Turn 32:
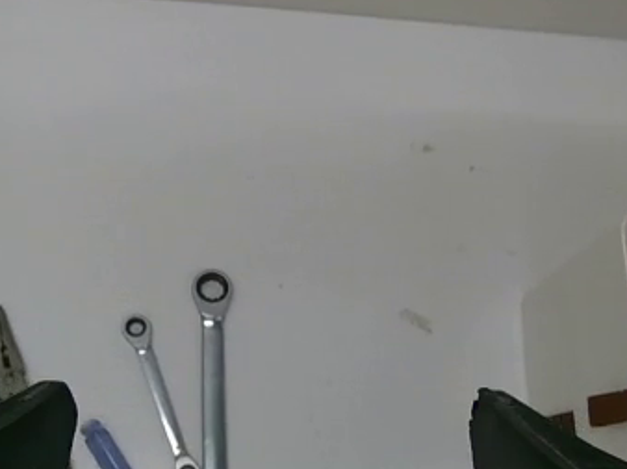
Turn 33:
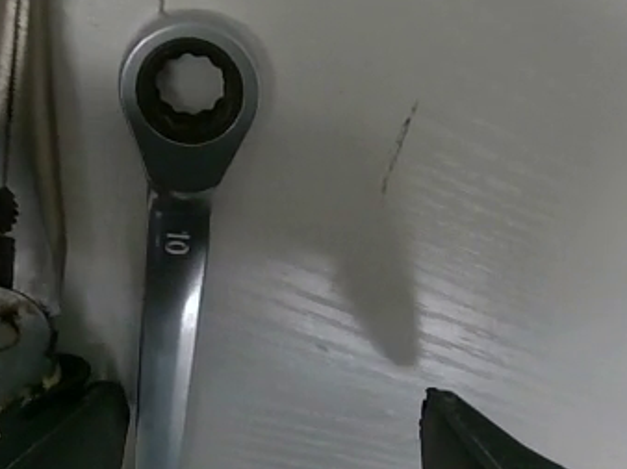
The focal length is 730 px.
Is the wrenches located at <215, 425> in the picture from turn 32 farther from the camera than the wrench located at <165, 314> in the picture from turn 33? Yes
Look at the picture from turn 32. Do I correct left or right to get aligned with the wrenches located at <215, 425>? Left
